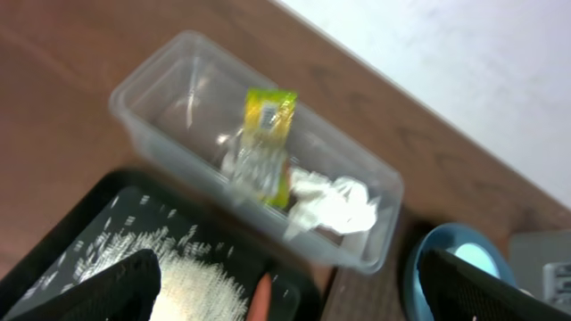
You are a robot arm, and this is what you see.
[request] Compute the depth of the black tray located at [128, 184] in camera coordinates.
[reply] Approximately 0.321m
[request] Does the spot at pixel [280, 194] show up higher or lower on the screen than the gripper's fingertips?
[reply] Higher
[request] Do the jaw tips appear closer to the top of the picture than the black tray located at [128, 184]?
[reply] No
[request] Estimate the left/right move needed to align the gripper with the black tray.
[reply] Left by 0.178m
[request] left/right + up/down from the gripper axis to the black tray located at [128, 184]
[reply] Left by 0.178m / down by 0.092m
